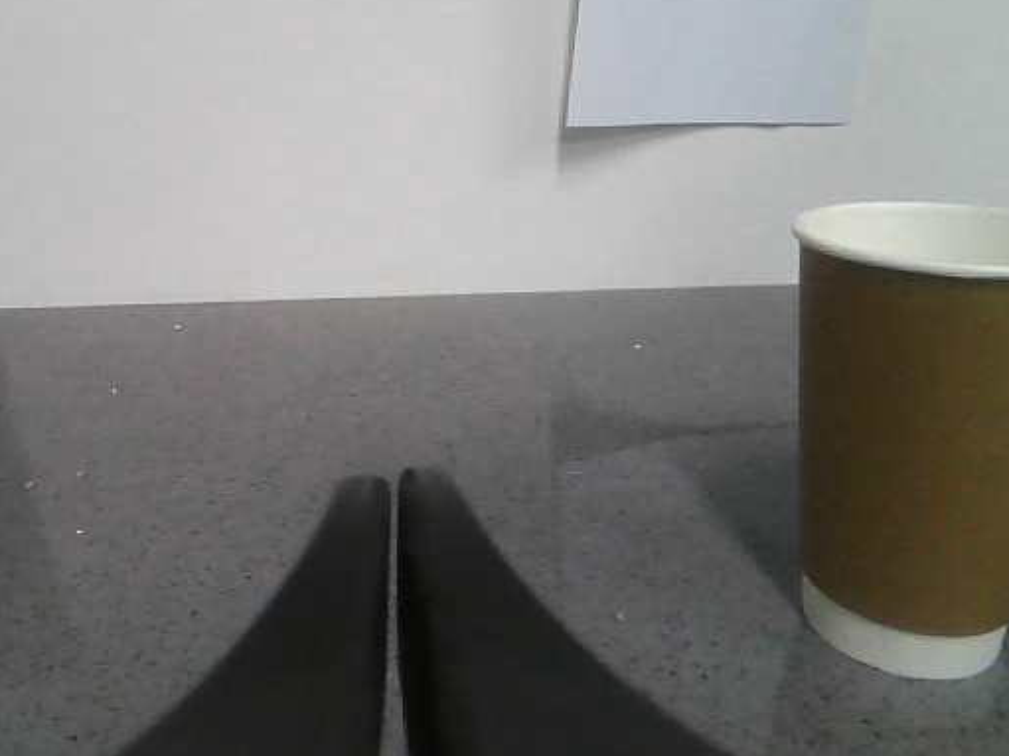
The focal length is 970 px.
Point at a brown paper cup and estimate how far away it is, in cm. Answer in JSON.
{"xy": [919, 295], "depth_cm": 25.5}
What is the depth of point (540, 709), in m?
0.069
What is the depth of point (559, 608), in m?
0.324
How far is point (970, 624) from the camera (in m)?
0.282
